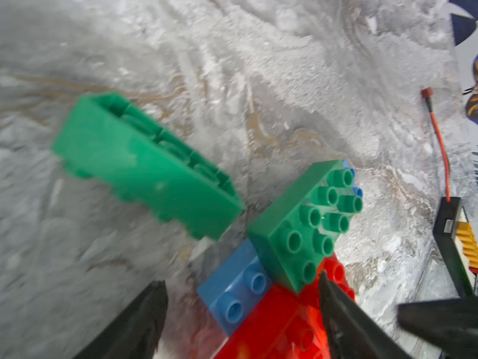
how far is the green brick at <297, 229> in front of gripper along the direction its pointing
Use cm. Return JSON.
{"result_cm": 2.1}

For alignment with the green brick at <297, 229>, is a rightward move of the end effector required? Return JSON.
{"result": true}

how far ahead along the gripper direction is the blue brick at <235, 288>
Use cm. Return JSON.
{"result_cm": 0.5}

